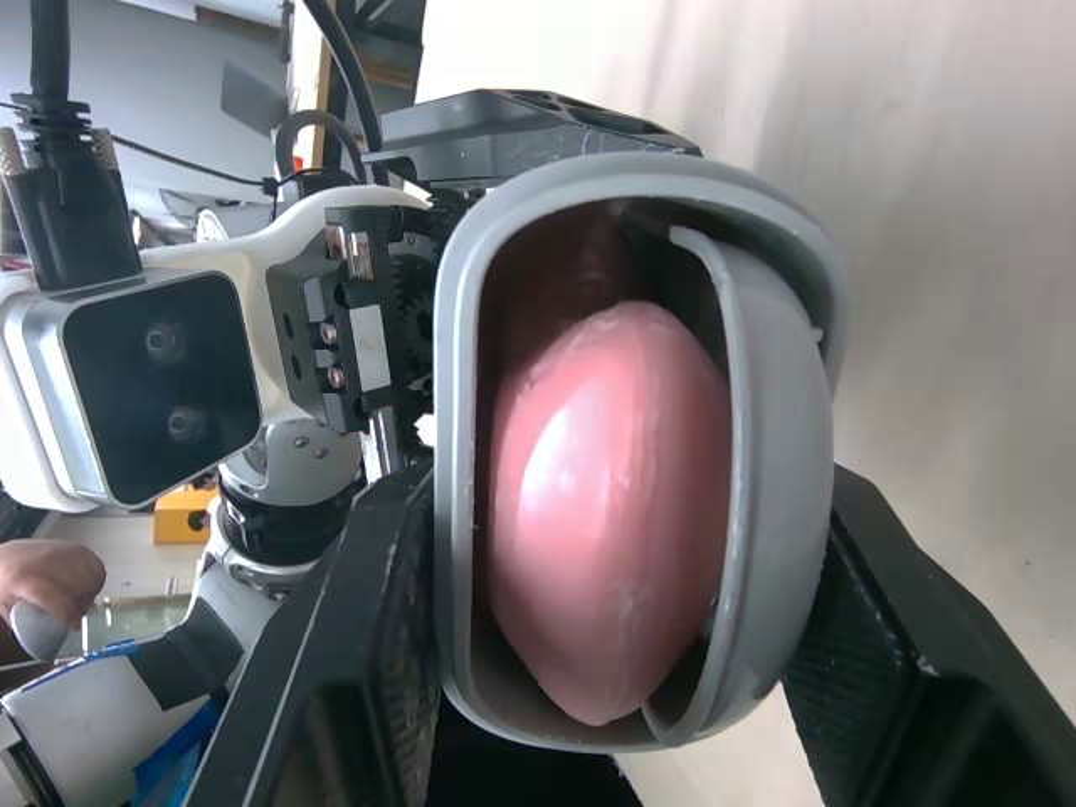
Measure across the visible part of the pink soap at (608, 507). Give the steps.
Real size ~ 4.3 cm
Edge pixels: (598, 725), (619, 302)
Apparent size = sqrt((619 - 598)**2 + (725 - 302)**2) = 424 px
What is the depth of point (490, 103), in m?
0.106
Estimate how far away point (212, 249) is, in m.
0.147
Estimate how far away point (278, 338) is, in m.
0.154
